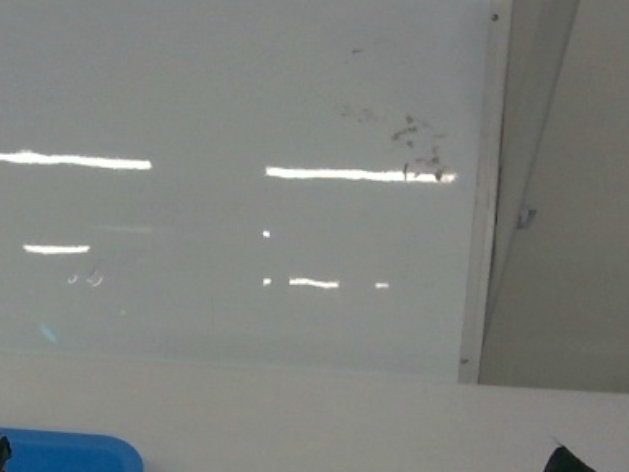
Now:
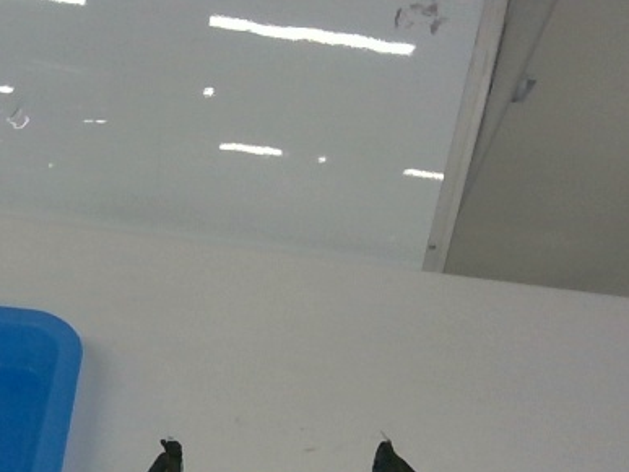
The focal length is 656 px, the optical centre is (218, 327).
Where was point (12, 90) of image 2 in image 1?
[86, 255]
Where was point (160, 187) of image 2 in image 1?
[212, 325]
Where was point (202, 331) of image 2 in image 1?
[250, 447]
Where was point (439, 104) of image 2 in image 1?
[452, 237]
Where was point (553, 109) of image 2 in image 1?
[559, 232]
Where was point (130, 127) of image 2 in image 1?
[184, 277]
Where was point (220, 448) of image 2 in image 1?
out of view
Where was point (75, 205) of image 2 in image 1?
[140, 345]
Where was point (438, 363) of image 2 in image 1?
[471, 468]
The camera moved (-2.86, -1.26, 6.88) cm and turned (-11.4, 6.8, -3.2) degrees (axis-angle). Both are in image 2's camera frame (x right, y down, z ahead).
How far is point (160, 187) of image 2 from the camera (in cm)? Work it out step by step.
In image 1: (212, 325)
Lens distortion: small
Corrected for the turn = (212, 325) rotated by (11.4, -6.8, 3.2) degrees = (136, 189)
Parallax in x = 136 - 160 = -24 px
Pixels from centre = 136 - 218 = -82 px
Depth = (focal length · move right - pixels from centre · move ahead) / parallax = (656 · (-2.86) - (-82) · 6.88) / (-24) = (-1876.16 - (-564.16)) / (-24) = -1312 / (-24) = 54.7 cm
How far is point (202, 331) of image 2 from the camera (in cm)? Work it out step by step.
In image 1: (250, 447)
Lens distortion: small
Corrected for the turn = (250, 447) rotated by (11.4, -6.8, 3.2) degrees = (169, 315)
Parallax in x = 169 - 202 = -33 px
Pixels from centre = 169 - 218 = -49 px
Depth = (focal length · move right - pixels from centre · move ahead) / parallax = (656 · (-2.86) - (-49) · 6.88) / (-33) = (-1876.16 - (-337.12)) / (-33) = -1539.04 / (-33) = 46.6 cm
